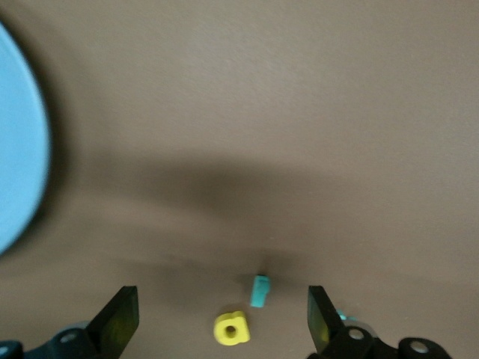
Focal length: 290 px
For pointing straight at the blue plate at (x=24, y=125), is the needed shift up or down in the camera frame?
=> up
L/R offset to the blue plate at (x=24, y=125) from the tips?
=> 5.1 inches left
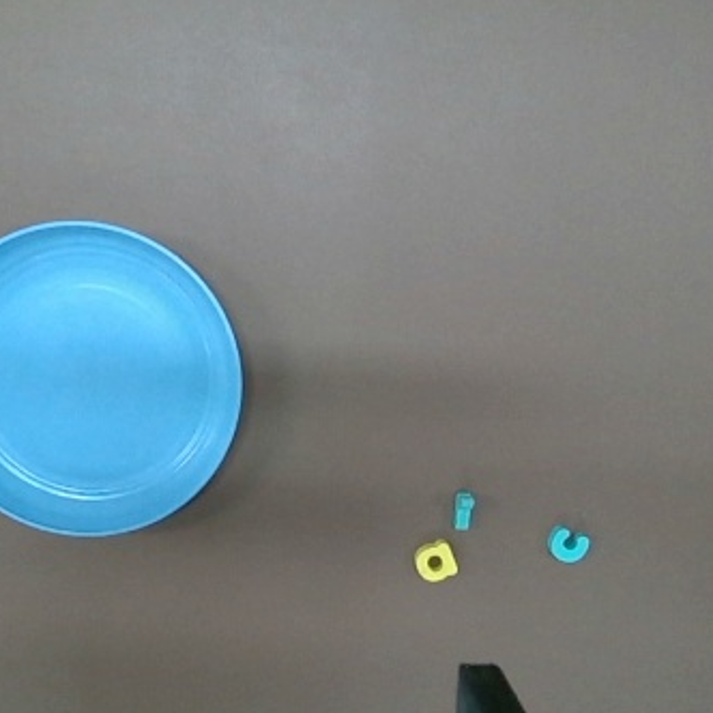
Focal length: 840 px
For pointing straight at the blue plate at (x=80, y=357), is the needed shift up or down in the camera frame?
=> up
L/R offset to the blue plate at (x=80, y=357) from the tips?
=> 4.3 inches left
